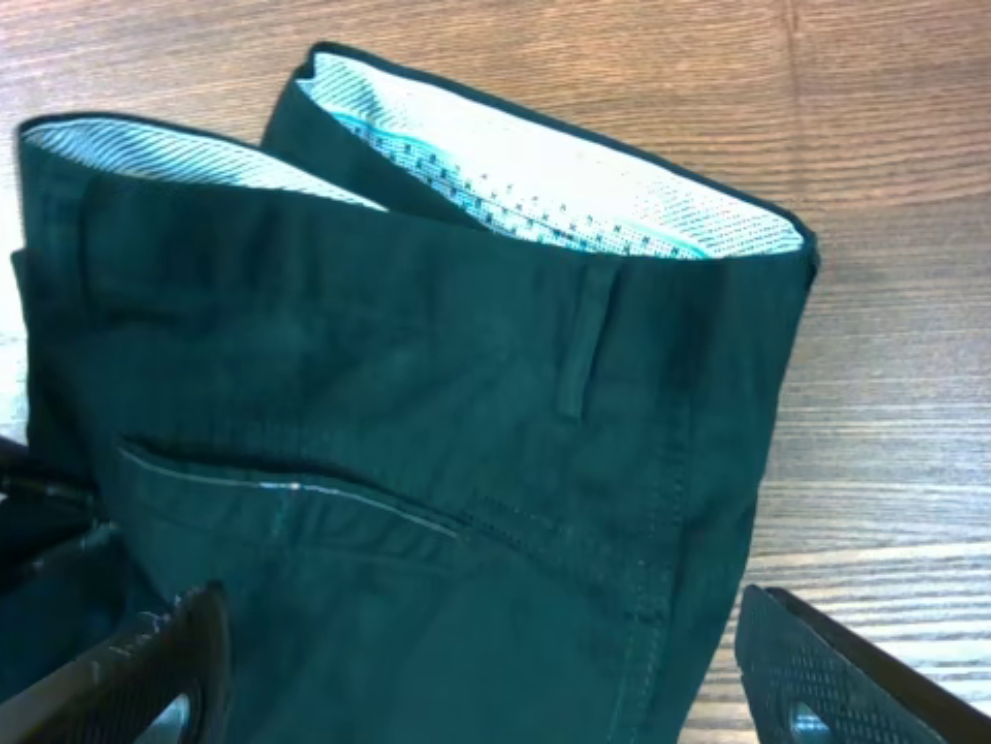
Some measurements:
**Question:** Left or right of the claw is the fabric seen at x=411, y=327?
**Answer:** Left

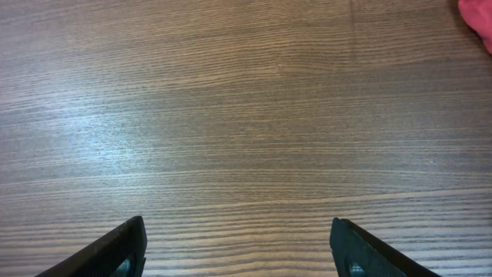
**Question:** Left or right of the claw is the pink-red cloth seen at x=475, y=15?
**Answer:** Right

